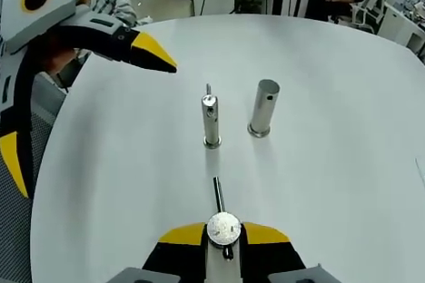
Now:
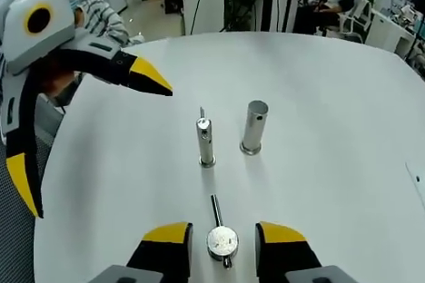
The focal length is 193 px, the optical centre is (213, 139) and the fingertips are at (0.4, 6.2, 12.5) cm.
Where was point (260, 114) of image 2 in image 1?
[270, 94]
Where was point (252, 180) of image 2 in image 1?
[260, 163]
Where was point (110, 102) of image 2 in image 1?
[114, 82]
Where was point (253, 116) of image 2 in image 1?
[263, 96]
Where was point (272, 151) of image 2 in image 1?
[282, 134]
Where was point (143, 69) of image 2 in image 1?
[145, 44]
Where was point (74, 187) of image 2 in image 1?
[73, 166]
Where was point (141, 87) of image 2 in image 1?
[143, 63]
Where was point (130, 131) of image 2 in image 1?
[133, 109]
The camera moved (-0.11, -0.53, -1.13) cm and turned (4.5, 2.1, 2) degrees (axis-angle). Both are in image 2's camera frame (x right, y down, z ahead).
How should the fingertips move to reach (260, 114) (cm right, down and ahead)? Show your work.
In image 1: (270, 94)
Lens distortion: small
Corrected for the turn = (270, 94) rotated by (-4.5, -2.1, -2) degrees = (260, 108)
Parallax in y = 108 - 114 = -6 px, too small to triangulate
Depth by eye ≈ 17.3 cm
Right of the camera = (x - centre x) · depth / focal length = (260 - 213) · 17.3 / 193 = 4.2 cm
Down from the camera = (y - centre y) · depth / focal length = (114 - 139) · 17.3 / 193 = -2.2 cm
Offset = (right, down, depth) - fingertips = (4.2, -2.2, 17.3) - (0.4, 6.2, 12.5) = (3.8, -8.4, 4.8) cm
Between the fingers? no
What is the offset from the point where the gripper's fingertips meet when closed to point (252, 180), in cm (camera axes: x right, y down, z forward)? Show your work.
In image 1: (260, 163)
Lens distortion: small
Corrected for the turn = (260, 163) rotated by (-4.5, -2.1, -2) degrees = (254, 177)
Parallax in y = 177 - 180 = -3 px, too small to triangulate
Depth by eye ≈ 20.1 cm
Right of the camera ≈ 4.2 cm
Down from the camera ≈ 4.4 cm
Offset = (right, down, depth) - fingertips = (4.2, 4.4, 20.1) - (0.4, 6.2, 12.5) = (3.8, -1.8, 7.6) cm
Between the fingers? no
